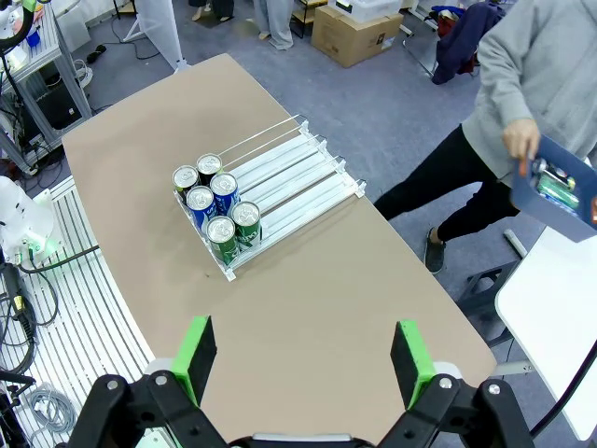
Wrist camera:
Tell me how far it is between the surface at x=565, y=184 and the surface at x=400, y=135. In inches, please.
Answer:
The vector from the surface at x=565, y=184 to the surface at x=400, y=135 has a length of 58.4 in.
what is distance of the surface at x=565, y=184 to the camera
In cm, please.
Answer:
In this image, the depth of the surface at x=565, y=184 is roughly 65.4 cm.
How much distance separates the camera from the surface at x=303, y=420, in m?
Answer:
The surface at x=303, y=420 has a depth from the camera of 0.585 m.
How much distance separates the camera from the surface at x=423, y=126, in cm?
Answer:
Looking through the camera, the surface at x=423, y=126 is about 210.7 cm away.
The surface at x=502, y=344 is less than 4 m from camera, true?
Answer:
Yes
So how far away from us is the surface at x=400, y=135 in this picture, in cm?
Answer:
The range from the camera to the surface at x=400, y=135 is 204.9 cm.
